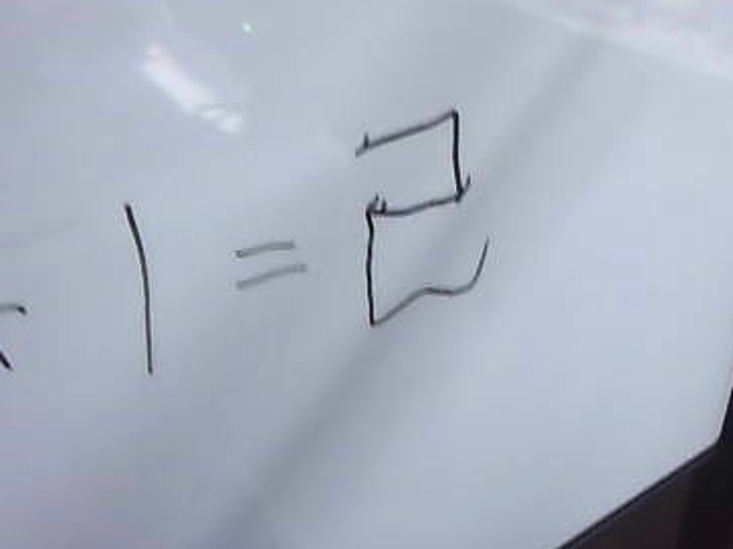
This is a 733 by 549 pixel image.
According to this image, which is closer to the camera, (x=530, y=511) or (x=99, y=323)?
(x=99, y=323)

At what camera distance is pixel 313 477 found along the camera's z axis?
43.3 centimetres

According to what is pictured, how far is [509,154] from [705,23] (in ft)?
0.433

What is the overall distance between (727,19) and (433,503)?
300 millimetres

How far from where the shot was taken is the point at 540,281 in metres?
0.467

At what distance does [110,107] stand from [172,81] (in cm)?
2.2

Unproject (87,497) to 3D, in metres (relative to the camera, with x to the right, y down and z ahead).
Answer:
(-0.105, 0.085, 0.360)

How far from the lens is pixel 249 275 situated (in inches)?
14.03

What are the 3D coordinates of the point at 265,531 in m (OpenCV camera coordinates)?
(-0.046, 0.119, 0.431)

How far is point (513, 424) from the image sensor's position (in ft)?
1.689

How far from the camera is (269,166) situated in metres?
0.339

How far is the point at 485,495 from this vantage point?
0.531 metres

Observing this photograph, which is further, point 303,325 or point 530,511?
point 530,511

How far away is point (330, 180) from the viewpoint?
0.358 m

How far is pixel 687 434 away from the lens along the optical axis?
659 mm

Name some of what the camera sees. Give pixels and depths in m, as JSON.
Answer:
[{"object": "math problem", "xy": [37, 303], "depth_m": 0.311}, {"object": "whiteboard", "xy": [281, 23], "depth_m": 0.315}]

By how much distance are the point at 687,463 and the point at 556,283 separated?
0.933 feet

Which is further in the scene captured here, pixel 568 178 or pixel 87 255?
pixel 568 178
